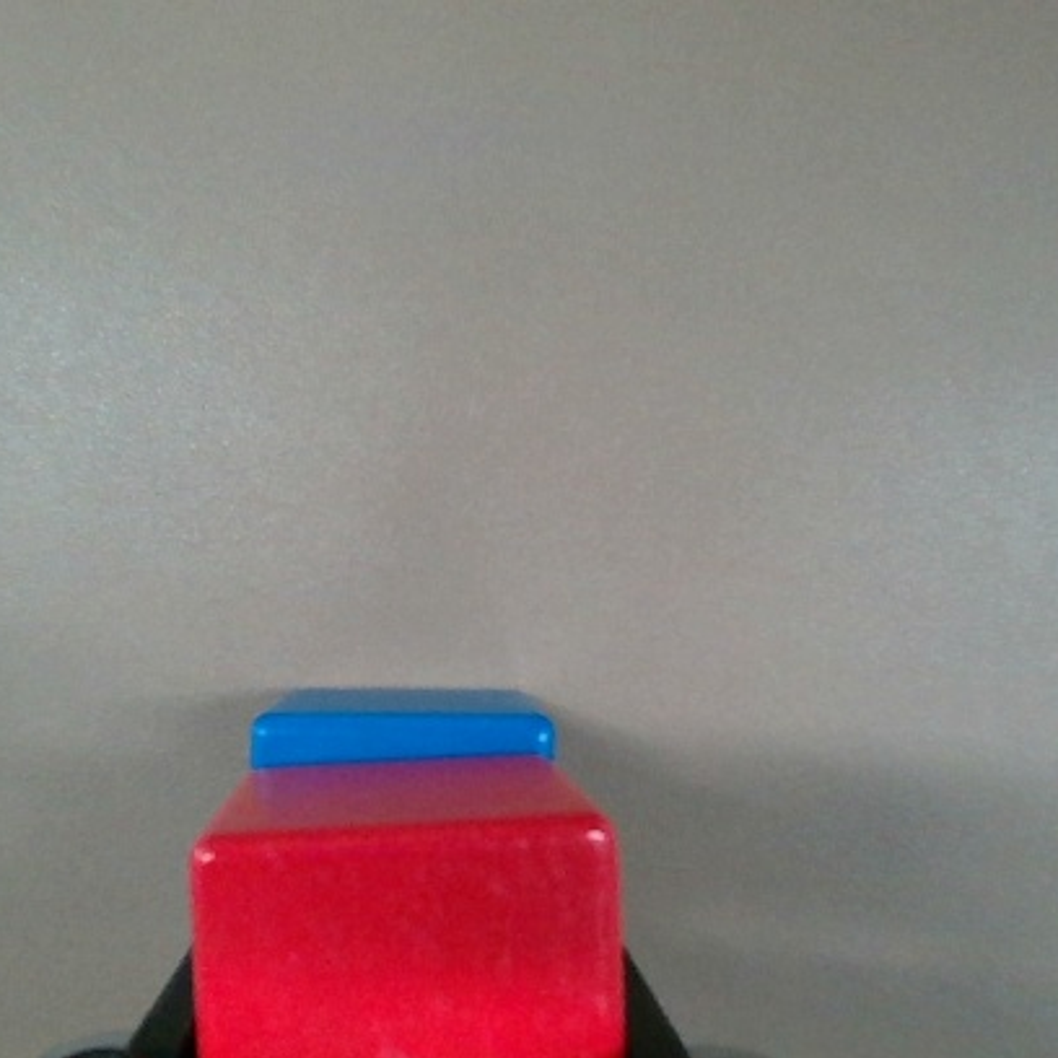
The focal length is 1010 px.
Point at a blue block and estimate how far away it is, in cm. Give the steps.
Pixel: (320, 724)
Endpoints: (251, 730), (552, 719)
Apparent size = sqrt((552 - 251)**2 + (730 - 719)**2) = 301 px
Real size ~ 5.0 cm
Distance from the camera = focal length * real size / apparent size = 1010 * 5.0 / 301 = 16.8 cm
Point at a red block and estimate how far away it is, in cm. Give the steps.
Pixel: (413, 940)
Endpoints: (199, 1009), (621, 989)
Apparent size = sqrt((621 - 199)**2 + (1009 - 989)**2) = 422 px
Real size ~ 5.1 cm
Distance from the camera = focal length * real size / apparent size = 1010 * 5.1 / 422 = 12.2 cm
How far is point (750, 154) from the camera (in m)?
0.211
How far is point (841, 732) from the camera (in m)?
0.218
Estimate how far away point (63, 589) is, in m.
0.206
